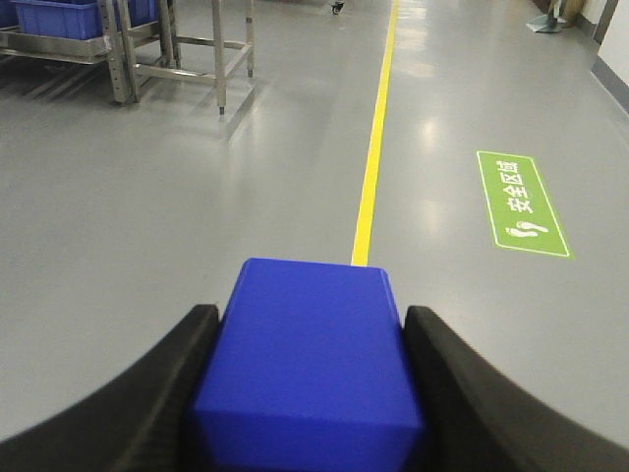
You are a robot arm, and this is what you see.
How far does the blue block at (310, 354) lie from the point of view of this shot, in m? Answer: ~0.12 metres
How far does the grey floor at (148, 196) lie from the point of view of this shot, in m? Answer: ~1.92 metres
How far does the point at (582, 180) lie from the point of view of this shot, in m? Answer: ~2.25 metres
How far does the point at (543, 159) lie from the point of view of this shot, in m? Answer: ~2.38 metres
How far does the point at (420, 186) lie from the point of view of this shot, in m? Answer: ~2.11 metres
